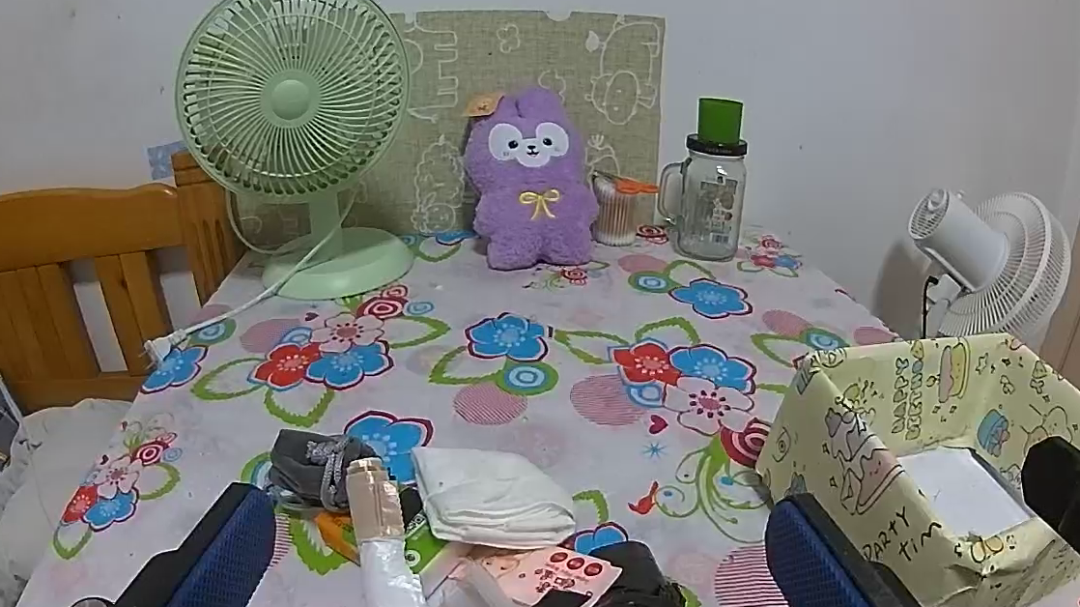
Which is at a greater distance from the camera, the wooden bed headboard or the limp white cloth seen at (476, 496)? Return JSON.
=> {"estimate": "wooden bed headboard"}
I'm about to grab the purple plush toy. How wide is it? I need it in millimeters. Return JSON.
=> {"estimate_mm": 123}
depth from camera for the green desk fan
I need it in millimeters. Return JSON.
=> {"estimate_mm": 450}
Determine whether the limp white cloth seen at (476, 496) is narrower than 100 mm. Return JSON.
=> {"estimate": true}
